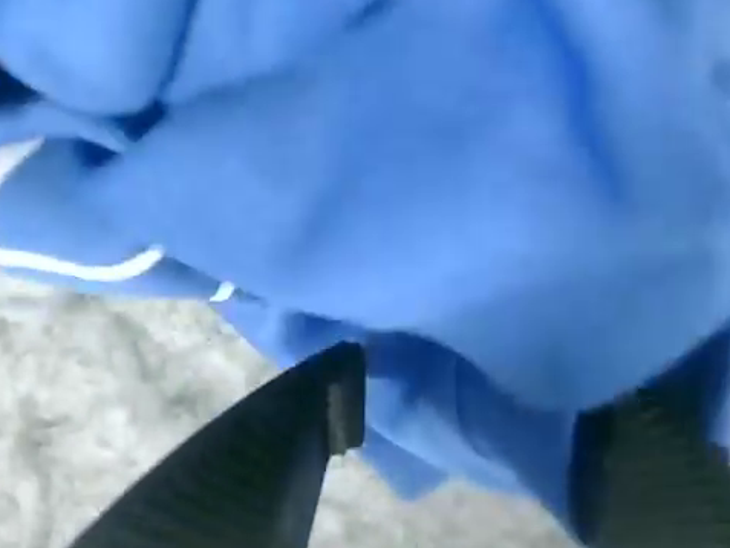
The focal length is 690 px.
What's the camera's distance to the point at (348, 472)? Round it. 6 inches.
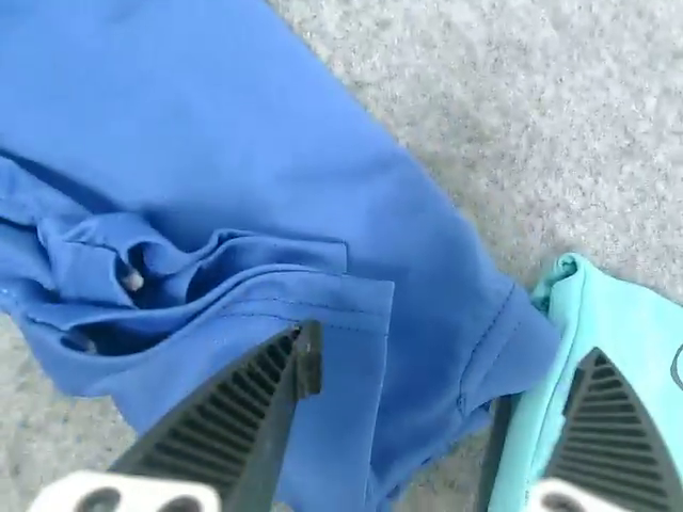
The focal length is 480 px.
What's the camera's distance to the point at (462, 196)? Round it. 8 inches.
